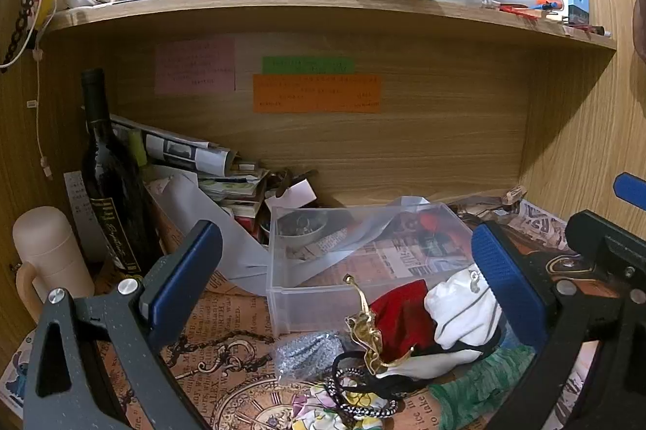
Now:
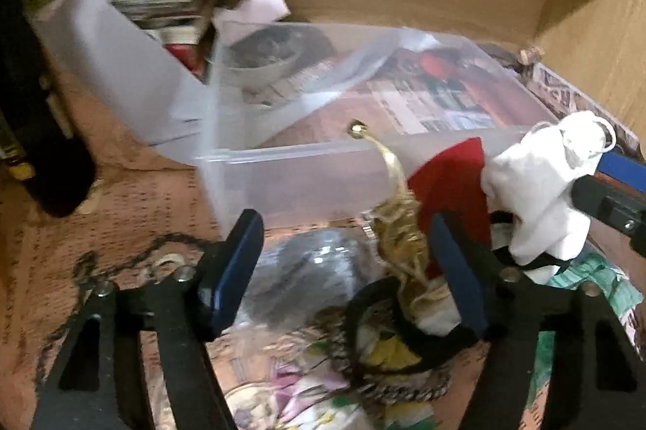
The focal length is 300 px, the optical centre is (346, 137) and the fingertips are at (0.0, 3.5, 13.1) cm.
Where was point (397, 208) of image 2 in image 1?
[361, 315]
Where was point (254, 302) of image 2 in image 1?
[289, 360]
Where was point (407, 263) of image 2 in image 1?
[368, 343]
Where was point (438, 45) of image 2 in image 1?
[431, 206]
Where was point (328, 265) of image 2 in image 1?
[330, 344]
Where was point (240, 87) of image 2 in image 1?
[284, 248]
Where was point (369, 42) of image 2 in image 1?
[371, 216]
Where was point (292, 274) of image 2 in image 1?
[310, 348]
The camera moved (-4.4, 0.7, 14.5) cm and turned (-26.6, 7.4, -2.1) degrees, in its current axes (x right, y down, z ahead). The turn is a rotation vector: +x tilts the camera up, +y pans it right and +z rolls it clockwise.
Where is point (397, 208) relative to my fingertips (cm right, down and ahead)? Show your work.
Match in image 1: (361, 315)
Lens distortion: noticeable, but triangulation still works here
With the camera's turn undone = (361, 315) rotated by (26.6, -7.4, 2.1) degrees = (319, 158)
Shift in x = 319 - 397 = -78 px
Pixels from centre = 319 - 346 = -27 px
Depth = (focal length * move right - pixels from centre * move ahead) / shift = (300 * (-4.4) - (-27) * 14.5) / (-78) = (-1320 - (-391.5)) / (-78) = -928.5 / (-78) = 11.9 cm
Right of the camera = (x - centre x) * depth / focal length = (397 - 346) * 11.9 / 300 = 2.0 cm
Down from the camera = (y - centre y) * depth / focal length = (208 - 137) * 11.9 / 300 = 2.8 cm
Offset = (right, down, depth) - fingertips = (2.0, 2.8, 11.9) - (0.0, 3.5, 13.1) = (2.0, -0.7, -1.2) cm
Would the fingertips close on that exact spot? maybe
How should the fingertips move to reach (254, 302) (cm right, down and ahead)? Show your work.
Match in image 1: (289, 360)
Lens distortion: too large to triangulate
Estimated depth ~ 11.8 cm
Right of the camera ~ -4.3 cm
Down from the camera ~ 7.6 cm
Offset = (right, down, depth) - fingertips = (-4.3, 7.6, 11.8) - (0.0, 3.5, 13.1) = (-4.3, 4.1, -1.3) cm
Would the fingertips close on that exact spot? no
